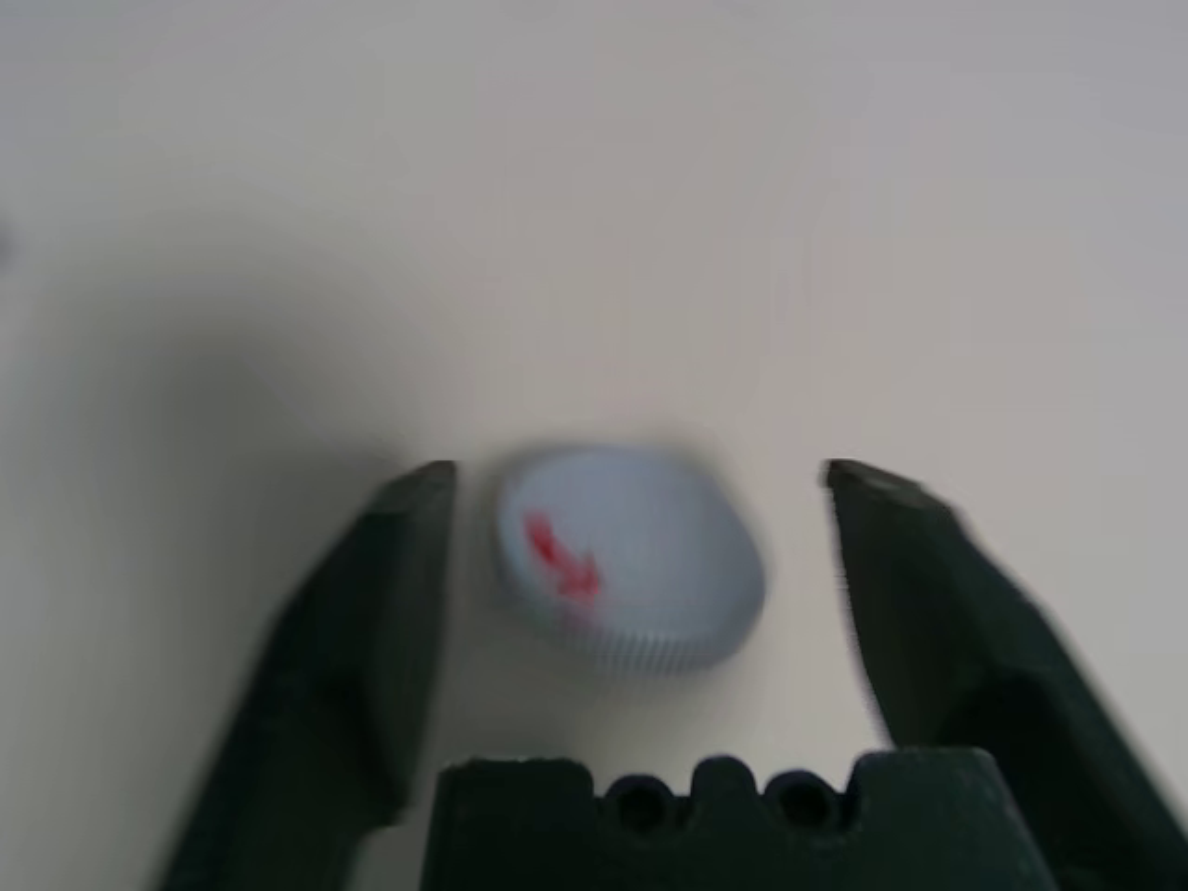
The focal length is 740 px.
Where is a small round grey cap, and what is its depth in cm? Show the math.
Location: (645, 518)
Edge pixels: (500, 560), (760, 560)
Apparent size = 760 - 500 = 260 px
Real size ~ 5.6 cm
Depth = focal length * real size / apparent size = 740 * 5.6 / 260 = 15.9 cm
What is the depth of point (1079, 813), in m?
0.067
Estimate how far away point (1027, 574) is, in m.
0.180
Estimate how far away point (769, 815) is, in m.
0.059
